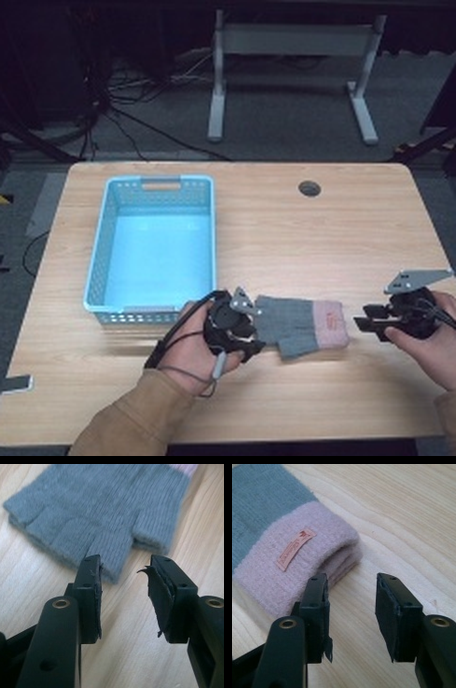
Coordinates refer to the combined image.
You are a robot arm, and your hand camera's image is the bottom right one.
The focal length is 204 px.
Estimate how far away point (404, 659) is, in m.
0.08
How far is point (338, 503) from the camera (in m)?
0.19
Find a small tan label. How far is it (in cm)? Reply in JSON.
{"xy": [295, 549], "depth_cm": 12.8}
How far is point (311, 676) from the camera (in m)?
0.14
